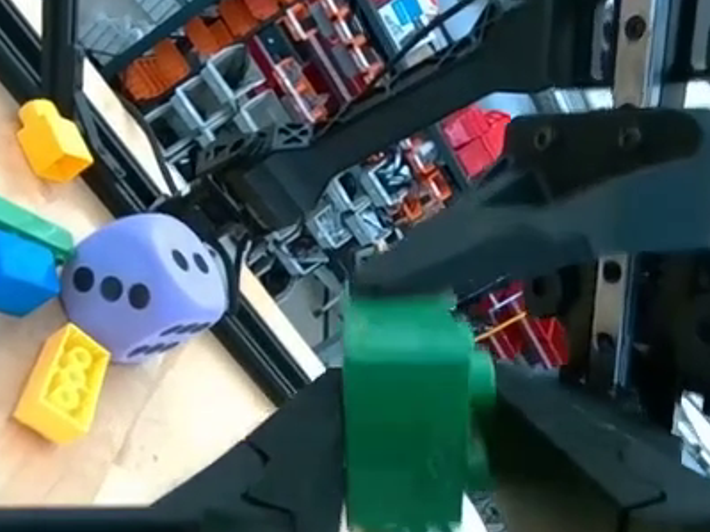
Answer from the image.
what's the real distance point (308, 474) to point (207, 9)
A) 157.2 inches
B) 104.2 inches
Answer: B
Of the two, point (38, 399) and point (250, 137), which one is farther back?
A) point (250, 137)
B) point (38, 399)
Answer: A
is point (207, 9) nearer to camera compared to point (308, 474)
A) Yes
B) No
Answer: B
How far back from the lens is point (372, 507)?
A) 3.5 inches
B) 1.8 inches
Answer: A
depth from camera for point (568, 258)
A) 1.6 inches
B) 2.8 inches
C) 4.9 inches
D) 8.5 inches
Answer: C
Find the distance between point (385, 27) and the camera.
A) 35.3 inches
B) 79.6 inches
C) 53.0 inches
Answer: B
